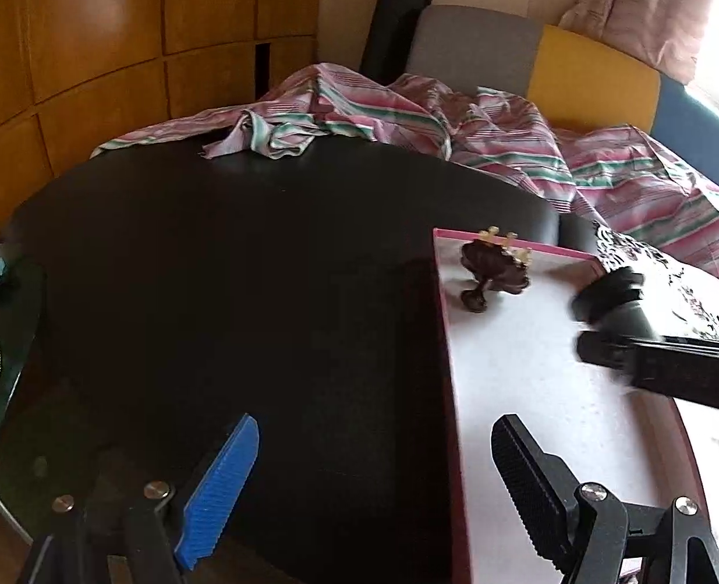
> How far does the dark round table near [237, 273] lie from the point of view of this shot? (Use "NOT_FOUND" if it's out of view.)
It's about 31.4 centimetres away.
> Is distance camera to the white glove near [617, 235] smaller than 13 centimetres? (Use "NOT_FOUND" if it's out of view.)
NOT_FOUND
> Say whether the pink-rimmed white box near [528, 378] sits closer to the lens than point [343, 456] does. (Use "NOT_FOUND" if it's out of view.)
no
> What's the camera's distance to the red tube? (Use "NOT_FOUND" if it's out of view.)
NOT_FOUND
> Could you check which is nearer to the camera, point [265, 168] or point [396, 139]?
Point [265, 168].
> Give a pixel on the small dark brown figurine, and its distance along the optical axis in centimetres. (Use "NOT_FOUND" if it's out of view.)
[493, 273], 27.4 centimetres
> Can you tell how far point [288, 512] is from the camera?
Estimated at 16.9 centimetres.
